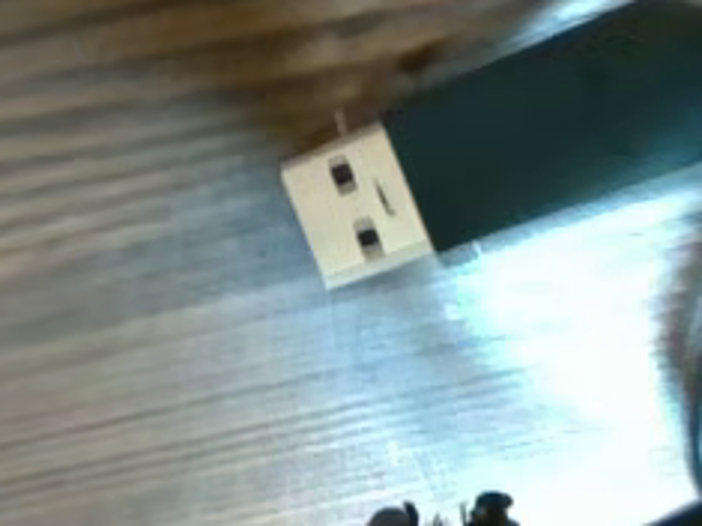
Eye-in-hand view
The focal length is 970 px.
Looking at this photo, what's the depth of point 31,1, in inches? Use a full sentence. The estimated depth of point 31,1 from the camera is 3.1 in.
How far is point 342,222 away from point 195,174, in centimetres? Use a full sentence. In the real scene, point 342,222 and point 195,174 are separated by 1.5 cm, point to point.
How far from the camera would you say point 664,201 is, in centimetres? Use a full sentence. The distance from the camera to point 664,201 is 9.6 cm.
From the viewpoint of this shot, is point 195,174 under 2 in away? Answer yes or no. no
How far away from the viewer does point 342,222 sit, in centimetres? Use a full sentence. Point 342,222 is at a depth of 9.6 cm.
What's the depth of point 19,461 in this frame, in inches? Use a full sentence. Point 19,461 appears at a camera distance of 4.9 in.
